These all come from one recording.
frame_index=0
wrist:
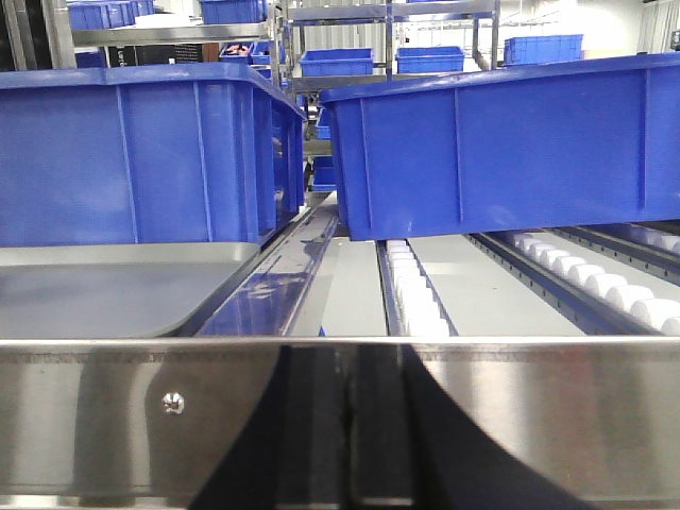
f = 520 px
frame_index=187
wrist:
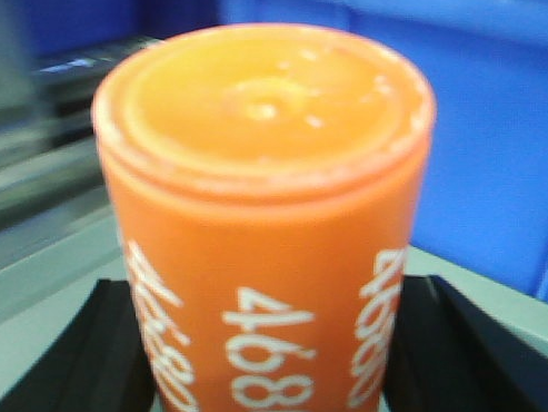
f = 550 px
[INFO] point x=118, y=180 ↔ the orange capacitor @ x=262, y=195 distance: 2.0 cm
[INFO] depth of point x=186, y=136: 6.8 cm
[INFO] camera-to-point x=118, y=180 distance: 6.8 cm
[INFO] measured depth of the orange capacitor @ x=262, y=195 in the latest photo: 6.1 cm
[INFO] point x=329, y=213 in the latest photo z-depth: 6.3 cm
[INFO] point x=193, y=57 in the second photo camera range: 8.4 cm
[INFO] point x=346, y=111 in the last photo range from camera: 7.2 cm
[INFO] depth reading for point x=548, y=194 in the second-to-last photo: 58.3 cm
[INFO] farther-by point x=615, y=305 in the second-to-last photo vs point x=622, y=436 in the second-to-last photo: 15.4 cm
